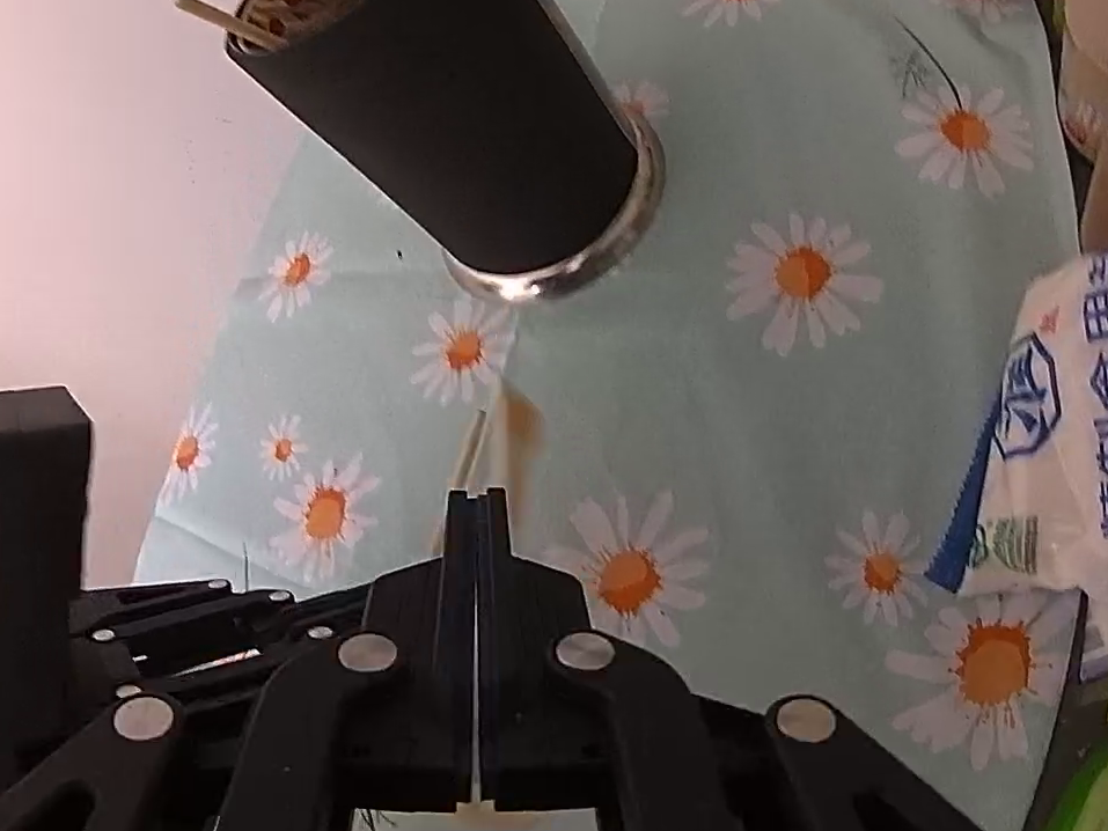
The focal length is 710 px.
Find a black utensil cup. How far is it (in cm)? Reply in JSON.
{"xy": [454, 85], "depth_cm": 22.5}
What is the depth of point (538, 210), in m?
0.28
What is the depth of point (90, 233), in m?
1.36
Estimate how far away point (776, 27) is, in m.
0.31
